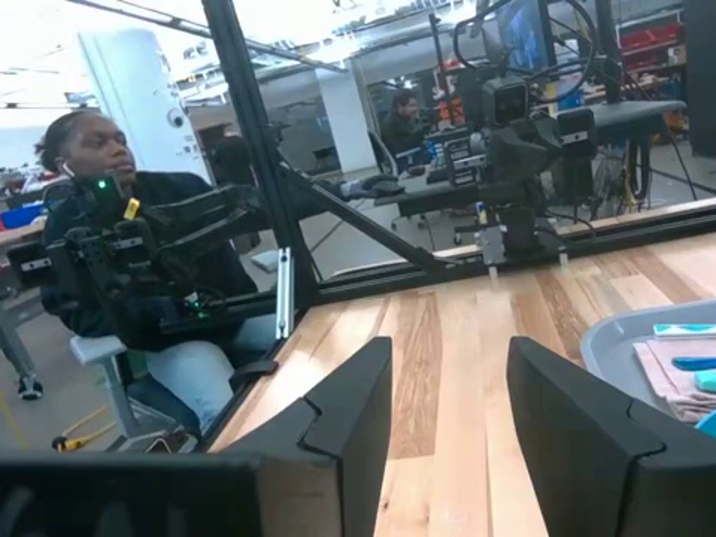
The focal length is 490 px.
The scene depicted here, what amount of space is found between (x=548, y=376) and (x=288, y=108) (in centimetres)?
497.0

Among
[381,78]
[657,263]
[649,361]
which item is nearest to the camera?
[649,361]

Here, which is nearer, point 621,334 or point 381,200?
point 621,334

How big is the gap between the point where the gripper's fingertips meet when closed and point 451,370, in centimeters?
41.5

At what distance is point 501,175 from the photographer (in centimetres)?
55.7

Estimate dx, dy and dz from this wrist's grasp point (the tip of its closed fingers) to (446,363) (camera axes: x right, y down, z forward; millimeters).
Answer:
(76, 84, 414)

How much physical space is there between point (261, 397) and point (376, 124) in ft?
14.156

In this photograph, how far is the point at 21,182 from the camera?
4137 mm

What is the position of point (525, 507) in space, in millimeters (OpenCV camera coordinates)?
(113, 161, 314)

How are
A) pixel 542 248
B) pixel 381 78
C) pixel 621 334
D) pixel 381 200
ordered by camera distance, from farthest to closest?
1. pixel 381 78
2. pixel 381 200
3. pixel 542 248
4. pixel 621 334

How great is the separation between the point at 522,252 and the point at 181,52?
186.86 inches

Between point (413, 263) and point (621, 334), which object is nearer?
point (621, 334)

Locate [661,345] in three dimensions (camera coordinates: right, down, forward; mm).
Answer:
(279, 71, 419)

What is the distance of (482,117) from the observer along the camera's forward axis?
0.593 m

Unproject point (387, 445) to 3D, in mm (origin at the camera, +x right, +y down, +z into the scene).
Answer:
(6, 35, 95)

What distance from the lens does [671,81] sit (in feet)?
13.487

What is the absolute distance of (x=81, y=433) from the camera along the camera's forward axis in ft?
8.066

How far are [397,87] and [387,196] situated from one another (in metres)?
3.582

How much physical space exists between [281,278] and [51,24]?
4.857m

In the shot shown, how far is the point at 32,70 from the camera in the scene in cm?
446.9

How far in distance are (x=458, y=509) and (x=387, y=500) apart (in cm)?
5.6

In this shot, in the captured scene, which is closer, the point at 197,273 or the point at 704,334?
the point at 704,334

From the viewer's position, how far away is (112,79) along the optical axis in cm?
369.5

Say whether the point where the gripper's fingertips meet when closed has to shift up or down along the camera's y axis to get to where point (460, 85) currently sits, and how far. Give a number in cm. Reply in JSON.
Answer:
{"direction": "up", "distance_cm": 25.0}

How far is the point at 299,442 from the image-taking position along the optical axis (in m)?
0.062

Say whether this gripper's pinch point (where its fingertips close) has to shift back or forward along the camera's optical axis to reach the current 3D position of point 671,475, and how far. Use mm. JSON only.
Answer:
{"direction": "back", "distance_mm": 58}

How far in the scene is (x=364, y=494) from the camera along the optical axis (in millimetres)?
73
